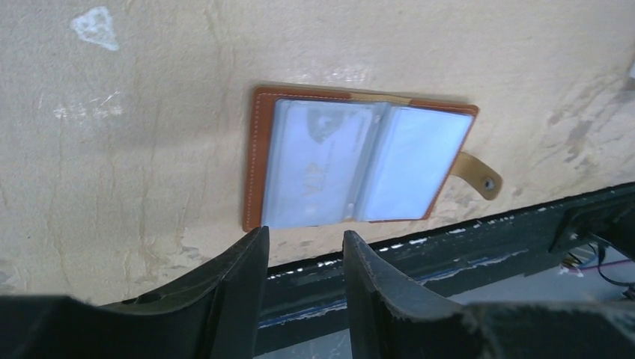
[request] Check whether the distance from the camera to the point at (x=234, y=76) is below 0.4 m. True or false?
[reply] True.
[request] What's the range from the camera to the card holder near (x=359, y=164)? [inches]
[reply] 8.5 in.
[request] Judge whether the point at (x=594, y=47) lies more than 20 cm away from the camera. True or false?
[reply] True.
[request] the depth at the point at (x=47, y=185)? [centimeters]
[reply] 16.7 cm.
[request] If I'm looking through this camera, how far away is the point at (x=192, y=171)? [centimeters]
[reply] 19.0 cm.
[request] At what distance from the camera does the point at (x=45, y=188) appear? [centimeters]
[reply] 16.7 cm.
